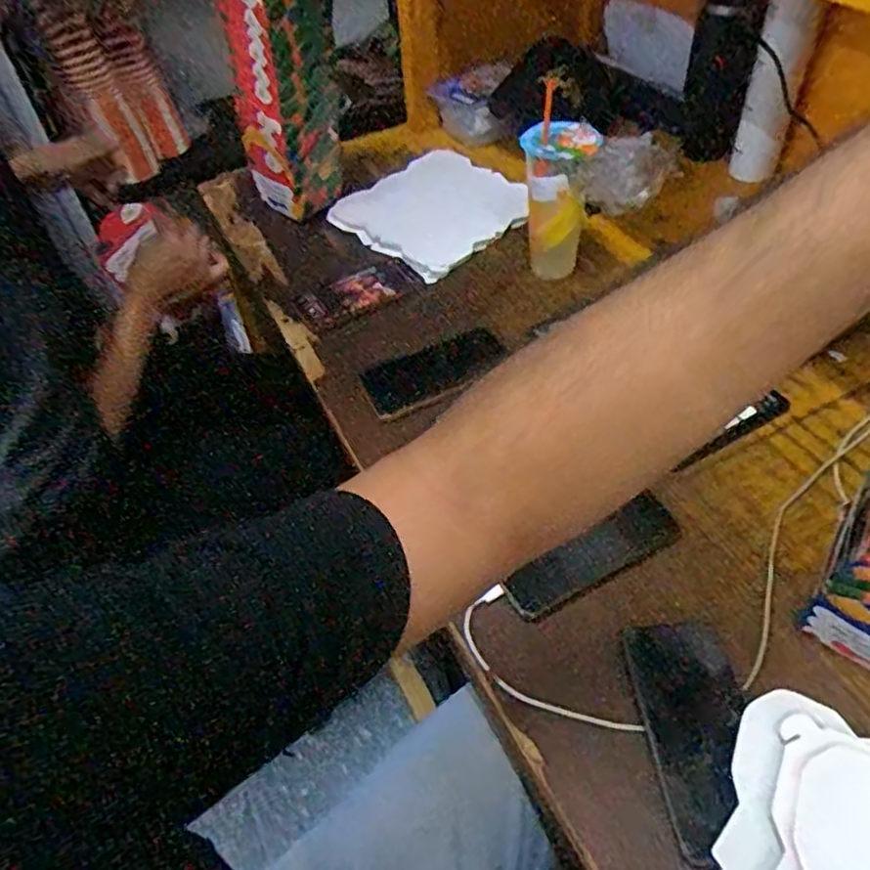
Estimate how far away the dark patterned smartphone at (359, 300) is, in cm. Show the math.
Edge pixels: (301, 318), (413, 270)
True span across the view ≈ 15.8 cm
Apparent span = sqrt((413 - 301)^2 + (318 - 270)^2) = 122 px
Focal length ≈ 660 px
Depth = focal length * true span / apparent span = 660 * 15.8 / 122 = 85.5 cm
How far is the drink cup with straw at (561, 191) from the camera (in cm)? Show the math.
Edge pixels: (555, 78), (548, 280)
True span across the view ≈ 24.9 cm
Apparent span = sqrt((555 - 548)^2 + (280 - 78)^2) = 202 px
Depth = focal length * true span / apparent span = 660 * 24.9 / 202 = 81.4 cm
